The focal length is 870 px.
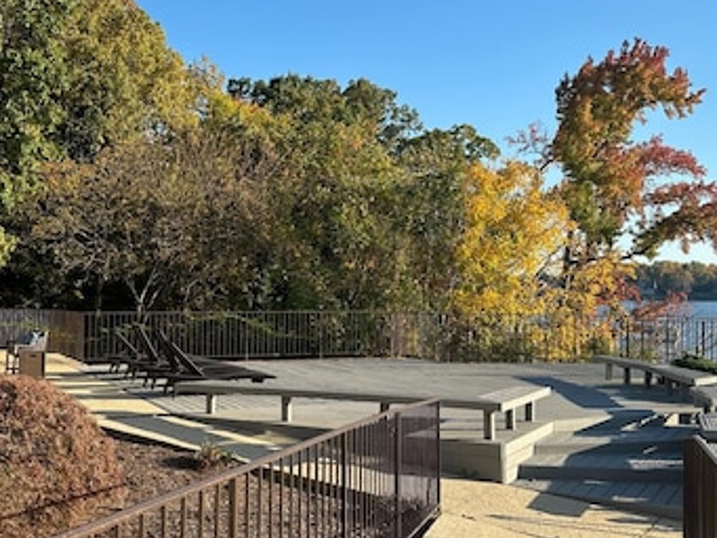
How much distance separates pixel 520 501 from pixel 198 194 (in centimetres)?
1467

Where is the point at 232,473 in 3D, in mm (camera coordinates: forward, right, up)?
(3130, -459, -742)

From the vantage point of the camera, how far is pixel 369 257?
20508mm

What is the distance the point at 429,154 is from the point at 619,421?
11.7m

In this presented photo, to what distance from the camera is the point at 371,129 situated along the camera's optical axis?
1113 inches

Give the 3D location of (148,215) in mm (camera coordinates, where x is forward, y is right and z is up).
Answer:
(21547, -5324, 1363)

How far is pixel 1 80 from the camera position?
22.0m

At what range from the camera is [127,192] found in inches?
845

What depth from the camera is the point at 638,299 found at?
23916 millimetres

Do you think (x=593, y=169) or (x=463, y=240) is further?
(x=593, y=169)

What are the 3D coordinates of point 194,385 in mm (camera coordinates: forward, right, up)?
(10813, -2069, -1469)

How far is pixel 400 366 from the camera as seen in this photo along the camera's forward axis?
16316 mm

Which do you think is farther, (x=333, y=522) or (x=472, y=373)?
(x=472, y=373)

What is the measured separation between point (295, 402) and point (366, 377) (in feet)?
8.45

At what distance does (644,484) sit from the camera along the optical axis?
9.10 m

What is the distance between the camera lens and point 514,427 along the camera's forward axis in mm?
9996

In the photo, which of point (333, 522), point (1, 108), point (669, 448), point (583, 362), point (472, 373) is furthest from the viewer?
point (1, 108)

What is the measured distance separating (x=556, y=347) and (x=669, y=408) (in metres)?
6.99

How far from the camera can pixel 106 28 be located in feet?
90.3

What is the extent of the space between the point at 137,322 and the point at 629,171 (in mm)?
13327

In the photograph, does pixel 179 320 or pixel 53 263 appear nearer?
pixel 179 320

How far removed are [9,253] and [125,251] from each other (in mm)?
4009

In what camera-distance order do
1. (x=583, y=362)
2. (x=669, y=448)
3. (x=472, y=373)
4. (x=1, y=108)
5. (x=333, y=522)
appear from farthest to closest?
1. (x=1, y=108)
2. (x=583, y=362)
3. (x=472, y=373)
4. (x=669, y=448)
5. (x=333, y=522)
